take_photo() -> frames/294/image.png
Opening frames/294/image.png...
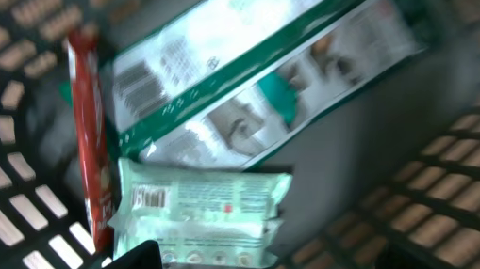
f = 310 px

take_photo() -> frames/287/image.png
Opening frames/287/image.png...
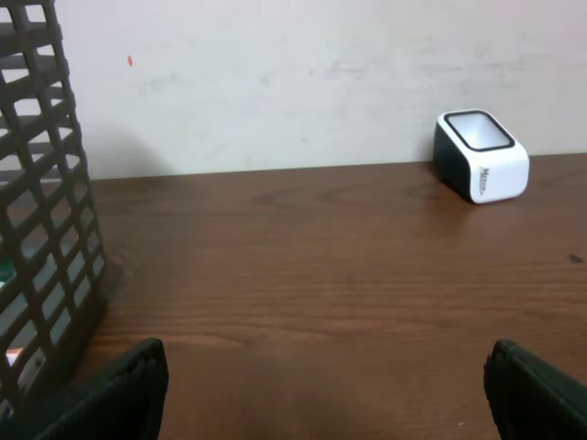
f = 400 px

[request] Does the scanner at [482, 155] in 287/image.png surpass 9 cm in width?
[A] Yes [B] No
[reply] [A] Yes
